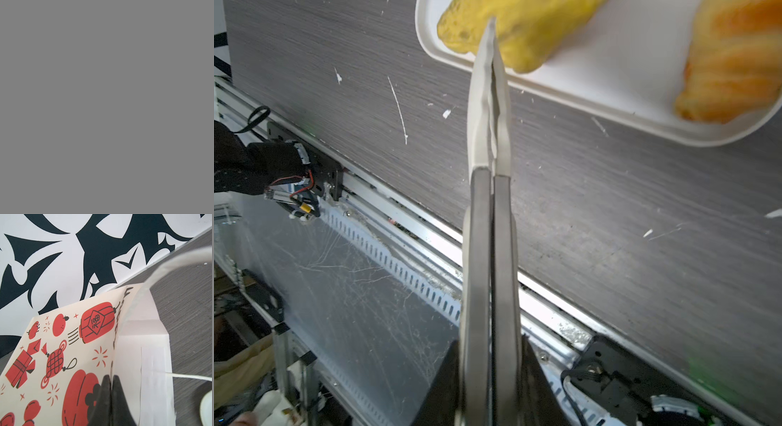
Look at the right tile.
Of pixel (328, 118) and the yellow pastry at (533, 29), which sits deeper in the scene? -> pixel (328, 118)
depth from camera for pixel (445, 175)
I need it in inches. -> 11.4 inches
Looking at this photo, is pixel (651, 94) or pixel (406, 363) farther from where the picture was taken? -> pixel (406, 363)
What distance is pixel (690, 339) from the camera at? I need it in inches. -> 8.6 inches
